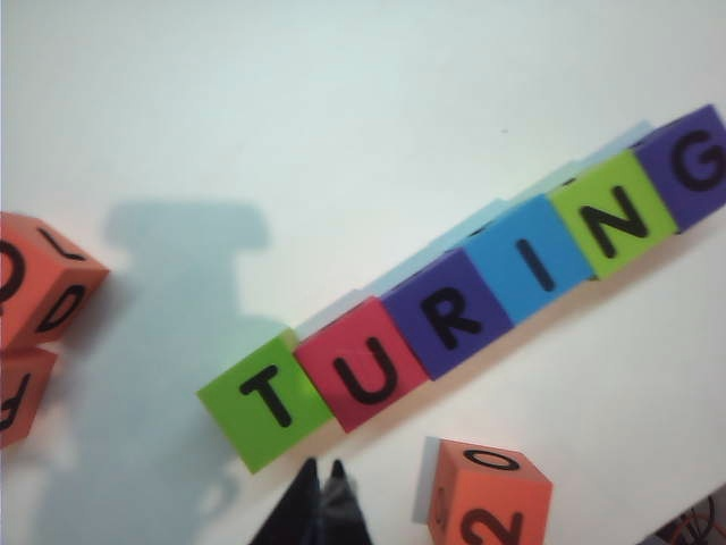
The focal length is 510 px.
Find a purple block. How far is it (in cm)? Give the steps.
Pixel: (445, 309)
Endpoints: (419, 271), (473, 353)
Size in the image = √((473 − 419)² + (353 − 271)²) = 98 px
Actual size ≈ 5.0 cm
Distance = focal length × actual size / size in the image = 510 × 5.0 / 98 = 26.0 cm
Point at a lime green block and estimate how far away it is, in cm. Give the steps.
Pixel: (263, 402)
Endpoints: (243, 360), (299, 440)
Size in the image = √((299 − 243)² + (440 − 360)²) = 98 px
Actual size ≈ 4.9 cm
Distance = focal length × actual size / size in the image = 510 × 4.9 / 98 = 25.5 cm
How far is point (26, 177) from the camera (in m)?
0.30
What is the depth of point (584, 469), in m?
0.32
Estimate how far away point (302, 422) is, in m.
0.26
